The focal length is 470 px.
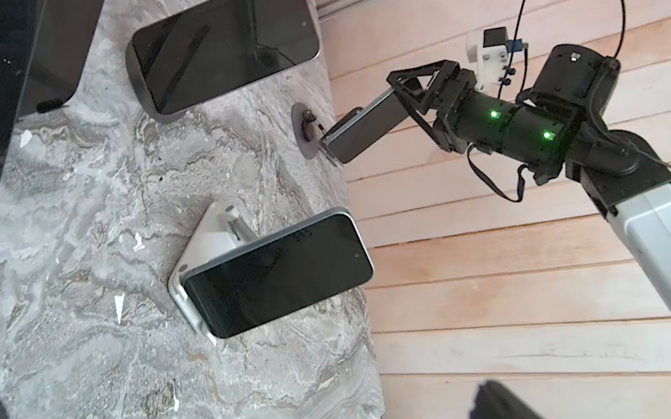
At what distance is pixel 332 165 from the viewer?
803mm

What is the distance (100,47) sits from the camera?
0.346 meters

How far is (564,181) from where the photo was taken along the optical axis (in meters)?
0.812

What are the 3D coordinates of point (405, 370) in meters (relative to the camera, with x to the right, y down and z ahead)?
(0.106, 0.251, 0.894)

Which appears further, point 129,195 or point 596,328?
point 596,328

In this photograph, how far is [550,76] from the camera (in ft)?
1.842

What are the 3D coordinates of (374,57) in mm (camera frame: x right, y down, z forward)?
(68, -274, 909)

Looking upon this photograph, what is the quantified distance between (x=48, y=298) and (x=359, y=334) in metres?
0.553

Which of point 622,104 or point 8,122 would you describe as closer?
point 8,122

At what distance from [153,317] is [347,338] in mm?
403

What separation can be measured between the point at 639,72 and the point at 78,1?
0.800 metres

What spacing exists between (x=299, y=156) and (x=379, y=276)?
316 mm

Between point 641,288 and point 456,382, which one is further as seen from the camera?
point 456,382

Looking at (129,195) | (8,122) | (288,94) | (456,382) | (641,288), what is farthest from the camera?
(456,382)

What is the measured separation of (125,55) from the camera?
372mm

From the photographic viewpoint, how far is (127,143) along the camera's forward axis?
1.186 ft

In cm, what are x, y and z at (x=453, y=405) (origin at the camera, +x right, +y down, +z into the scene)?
(17.6, 28.9, 86.9)

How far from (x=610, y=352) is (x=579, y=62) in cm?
43.0

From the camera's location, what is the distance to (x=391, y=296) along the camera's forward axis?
901mm

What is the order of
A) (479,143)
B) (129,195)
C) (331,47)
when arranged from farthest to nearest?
(331,47) → (479,143) → (129,195)

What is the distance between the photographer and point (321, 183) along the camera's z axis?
0.741 metres

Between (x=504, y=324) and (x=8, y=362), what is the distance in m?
0.739

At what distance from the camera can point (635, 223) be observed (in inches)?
20.45
